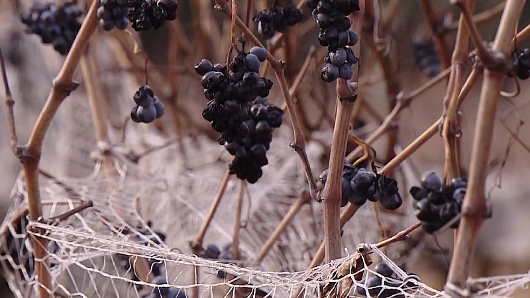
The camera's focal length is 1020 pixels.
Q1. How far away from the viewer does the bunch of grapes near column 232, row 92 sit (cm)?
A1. About 78.9 cm.

